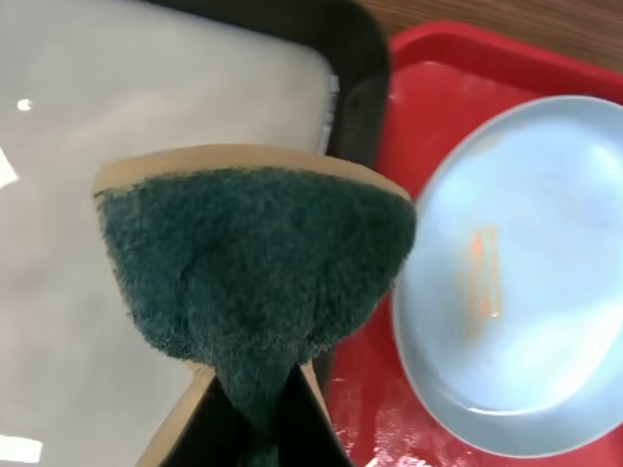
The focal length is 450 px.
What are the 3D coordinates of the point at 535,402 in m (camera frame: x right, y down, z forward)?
(0.126, 0.096, 0.272)

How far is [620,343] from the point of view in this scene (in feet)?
0.934

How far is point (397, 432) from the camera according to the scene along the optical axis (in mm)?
249

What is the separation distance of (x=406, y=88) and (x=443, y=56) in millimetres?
22

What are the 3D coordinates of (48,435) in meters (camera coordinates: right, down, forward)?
(-0.119, 0.092, 0.193)

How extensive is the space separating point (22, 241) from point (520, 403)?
0.272 metres

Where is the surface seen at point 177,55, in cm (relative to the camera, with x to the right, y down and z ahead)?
(-5.8, -7.7, 18.9)

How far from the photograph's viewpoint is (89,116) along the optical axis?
181 mm

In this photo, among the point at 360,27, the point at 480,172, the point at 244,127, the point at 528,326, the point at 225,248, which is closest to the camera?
the point at 225,248

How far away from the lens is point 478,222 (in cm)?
24.6

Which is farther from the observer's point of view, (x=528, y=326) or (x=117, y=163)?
(x=528, y=326)

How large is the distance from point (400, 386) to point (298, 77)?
0.166 metres

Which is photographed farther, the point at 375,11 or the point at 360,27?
the point at 375,11

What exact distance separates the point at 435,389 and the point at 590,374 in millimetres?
101

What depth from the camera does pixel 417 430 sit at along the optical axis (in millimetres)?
253

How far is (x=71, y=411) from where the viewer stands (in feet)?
0.640

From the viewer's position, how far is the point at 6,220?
0.577 feet

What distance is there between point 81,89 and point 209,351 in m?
0.153

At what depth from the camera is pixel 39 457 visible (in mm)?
193

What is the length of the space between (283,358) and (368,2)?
19.2 centimetres

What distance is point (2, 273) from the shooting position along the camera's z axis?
0.178 meters

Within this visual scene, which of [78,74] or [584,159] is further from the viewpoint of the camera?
[584,159]

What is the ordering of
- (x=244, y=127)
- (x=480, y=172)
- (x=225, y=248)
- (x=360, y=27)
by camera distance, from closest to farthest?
1. (x=225, y=248)
2. (x=360, y=27)
3. (x=244, y=127)
4. (x=480, y=172)
